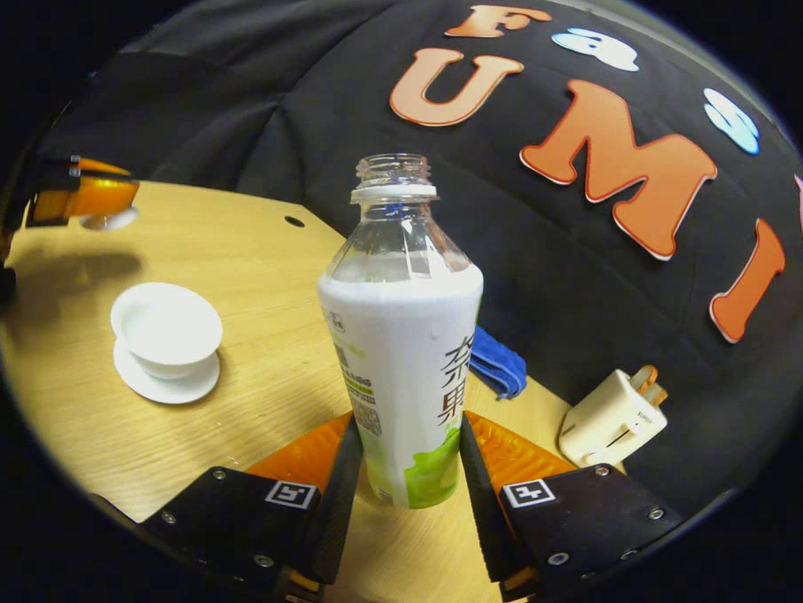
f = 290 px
Measured from the camera, the small white toaster at (x=615, y=417) is 11.5 inches away.
Measured across, the bottle at (x=404, y=337) comes to 1.9 inches.
The range from the camera to the bottle at (x=404, y=337) is 3.2 inches.
